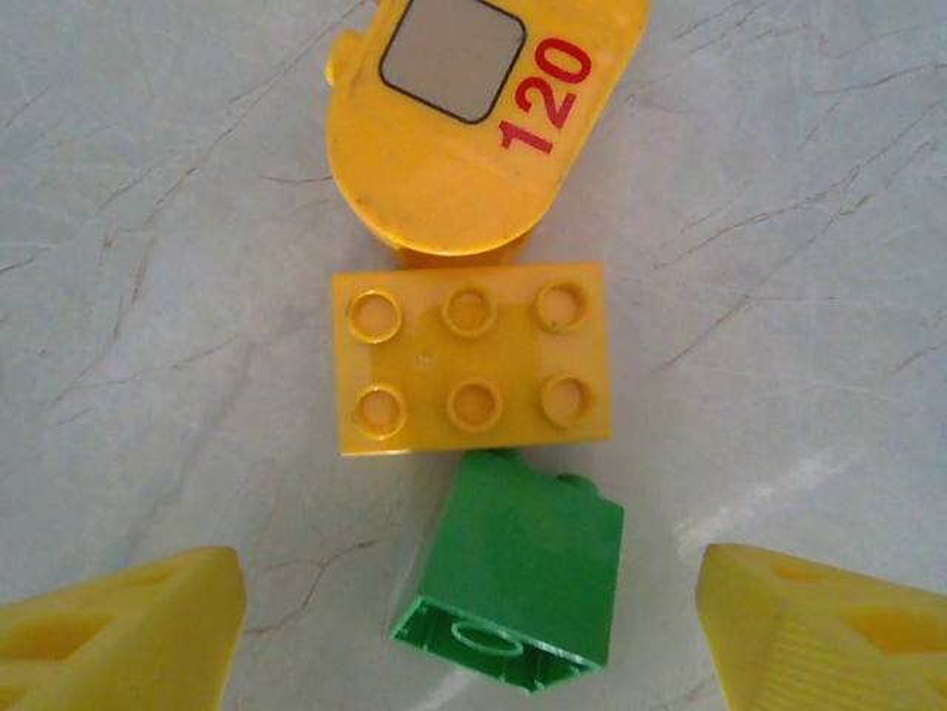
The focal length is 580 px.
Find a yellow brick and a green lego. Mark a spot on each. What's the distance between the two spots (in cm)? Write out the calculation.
Yellow brick: at (459, 359), depth: about 9.9 cm
Green lego: at (511, 603), depth: about 9.4 cm
Difference in the image plane: about 4.0 cm
Depth difference = 9.9 - 9.4 = 0.5 cm
Distance = sqrt(difference in the image plane^2 + depth difference^2) = sqrt(4.0^2 + 0.5^2) = 4.0 cm
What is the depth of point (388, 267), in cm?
11.9
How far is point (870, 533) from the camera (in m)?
0.121
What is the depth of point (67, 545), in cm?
11.7
